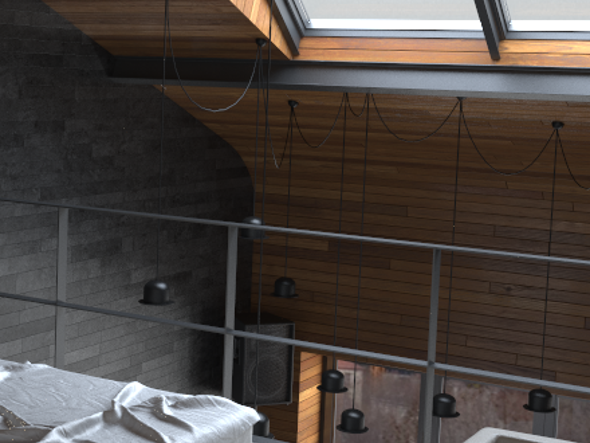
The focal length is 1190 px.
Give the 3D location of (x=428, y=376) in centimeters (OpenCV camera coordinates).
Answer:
(53, 62, 484)

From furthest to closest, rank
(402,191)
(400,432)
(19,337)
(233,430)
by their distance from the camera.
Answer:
(400,432)
(402,191)
(19,337)
(233,430)

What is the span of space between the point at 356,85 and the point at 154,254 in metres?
2.36

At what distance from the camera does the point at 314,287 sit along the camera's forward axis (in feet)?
33.3

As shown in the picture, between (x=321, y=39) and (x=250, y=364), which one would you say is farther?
(x=250, y=364)

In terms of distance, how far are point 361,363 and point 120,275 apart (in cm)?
283

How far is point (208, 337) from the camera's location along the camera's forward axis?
32.2 ft

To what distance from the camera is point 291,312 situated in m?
10.3

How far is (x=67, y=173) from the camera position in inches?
310

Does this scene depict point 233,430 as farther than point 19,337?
No

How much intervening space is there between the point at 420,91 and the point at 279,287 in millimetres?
1992

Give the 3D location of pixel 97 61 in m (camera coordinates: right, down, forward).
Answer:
(-1.36, -1.10, 8.05)

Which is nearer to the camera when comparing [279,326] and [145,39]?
[145,39]

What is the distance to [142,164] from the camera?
8684 millimetres

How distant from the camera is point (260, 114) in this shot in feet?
29.1

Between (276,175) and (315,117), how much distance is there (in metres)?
1.46

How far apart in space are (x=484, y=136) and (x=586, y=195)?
3.53 feet

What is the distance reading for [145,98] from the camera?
8627mm

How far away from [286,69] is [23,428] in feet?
16.5

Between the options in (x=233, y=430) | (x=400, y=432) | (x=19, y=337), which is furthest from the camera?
(x=400, y=432)

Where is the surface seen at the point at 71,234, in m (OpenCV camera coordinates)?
(-1.51, 0.09, 7.97)

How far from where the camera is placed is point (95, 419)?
306cm

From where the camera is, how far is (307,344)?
16.7 ft
